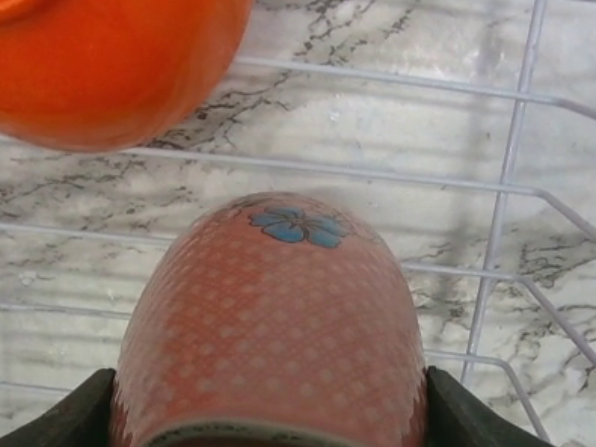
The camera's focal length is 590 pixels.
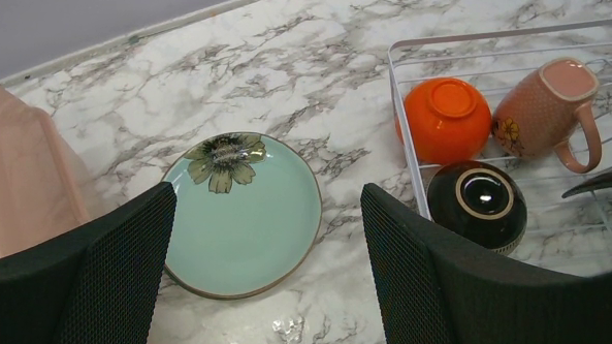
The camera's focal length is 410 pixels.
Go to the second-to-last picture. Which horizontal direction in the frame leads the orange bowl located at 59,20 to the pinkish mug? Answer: Right
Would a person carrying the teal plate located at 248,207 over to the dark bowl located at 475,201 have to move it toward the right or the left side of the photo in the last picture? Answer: Right
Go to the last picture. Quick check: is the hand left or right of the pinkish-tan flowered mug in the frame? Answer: Left
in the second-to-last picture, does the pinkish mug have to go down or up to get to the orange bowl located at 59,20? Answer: Up
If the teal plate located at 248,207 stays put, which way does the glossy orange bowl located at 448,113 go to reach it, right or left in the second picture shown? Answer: Left
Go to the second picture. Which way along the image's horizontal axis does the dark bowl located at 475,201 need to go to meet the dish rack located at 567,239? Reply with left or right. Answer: Right
